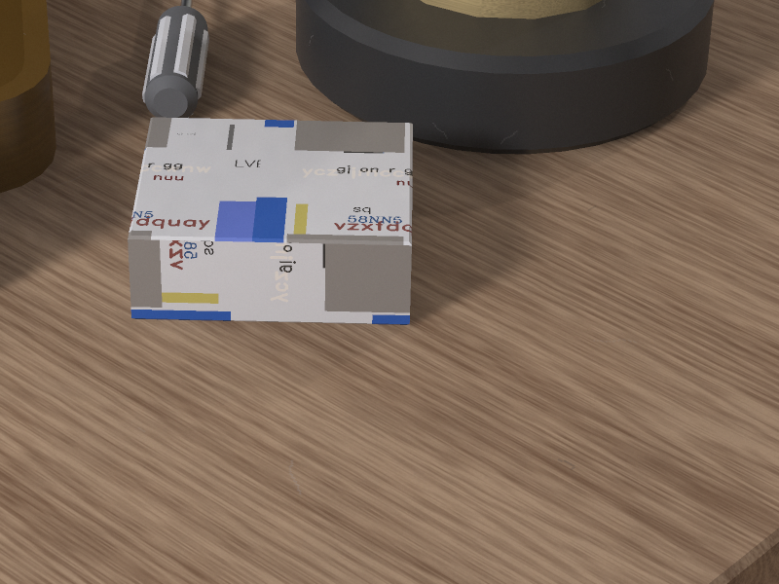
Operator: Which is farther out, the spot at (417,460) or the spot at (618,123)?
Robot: spot at (618,123)
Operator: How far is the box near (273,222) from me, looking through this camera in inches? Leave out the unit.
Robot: 26.6
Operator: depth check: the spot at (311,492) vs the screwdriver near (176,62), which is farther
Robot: screwdriver near (176,62)
